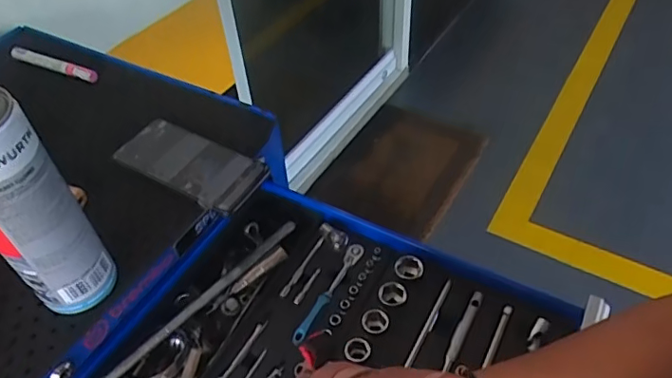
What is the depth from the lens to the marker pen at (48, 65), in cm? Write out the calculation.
Edge pixels: (10, 51), (97, 78)
True span across the line of sight ≈ 12.2 cm
Apparent span = sqrt((97 - 10)^2 + (78 - 51)^2) = 91 px
Focal length ≈ 530 px
Distance from the camera = focal length * true span / apparent span = 530 * 12.2 / 91 = 71.1 cm
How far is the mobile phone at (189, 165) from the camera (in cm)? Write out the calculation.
Edge pixels: (129, 140), (251, 192)
True span across the line of sight ≈ 14.2 cm
Apparent span = sqrt((251 - 129)^2 + (192 - 140)^2) = 133 px
Distance from the camera = focal length * true span / apparent span = 530 * 14.2 / 133 = 56.6 cm
